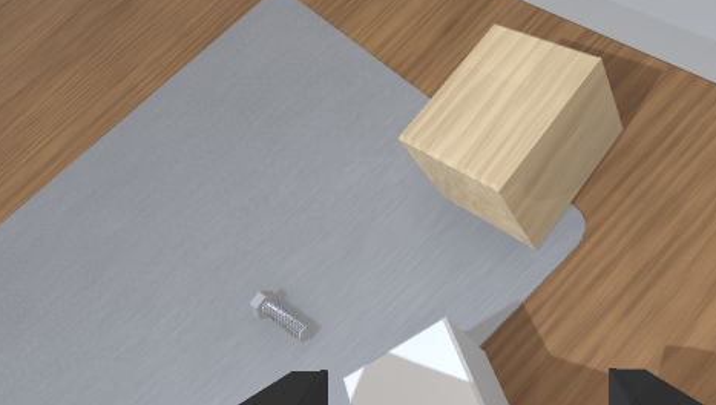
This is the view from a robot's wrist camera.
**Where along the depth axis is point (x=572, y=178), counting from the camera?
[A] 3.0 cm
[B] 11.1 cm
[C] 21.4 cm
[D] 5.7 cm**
C

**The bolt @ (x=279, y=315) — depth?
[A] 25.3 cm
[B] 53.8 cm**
A

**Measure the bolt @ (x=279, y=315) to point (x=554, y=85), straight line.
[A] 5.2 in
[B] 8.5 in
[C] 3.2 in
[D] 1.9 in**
A

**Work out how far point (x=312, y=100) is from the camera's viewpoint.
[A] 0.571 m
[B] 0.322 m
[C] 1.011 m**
B

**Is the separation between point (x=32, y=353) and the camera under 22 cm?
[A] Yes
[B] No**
B

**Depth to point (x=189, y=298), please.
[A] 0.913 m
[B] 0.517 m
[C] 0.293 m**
C

